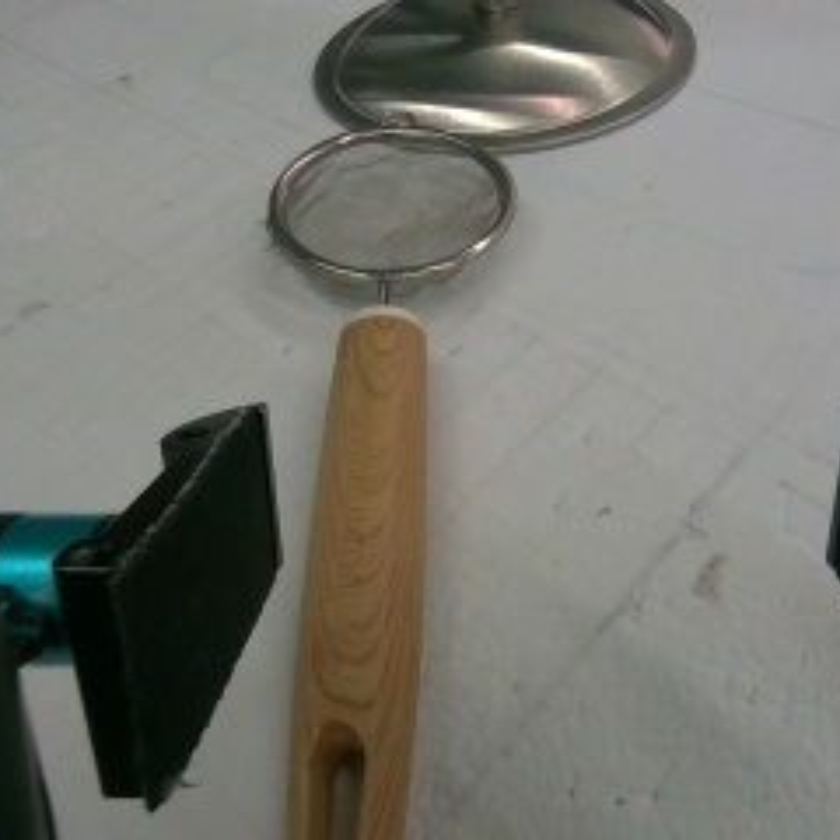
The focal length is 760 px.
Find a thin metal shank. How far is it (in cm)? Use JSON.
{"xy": [365, 278], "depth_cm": 20.3}
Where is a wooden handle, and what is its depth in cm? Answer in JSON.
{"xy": [365, 572], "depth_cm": 13.5}
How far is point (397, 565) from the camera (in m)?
0.137
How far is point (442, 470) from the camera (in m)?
0.170
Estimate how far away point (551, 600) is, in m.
0.148
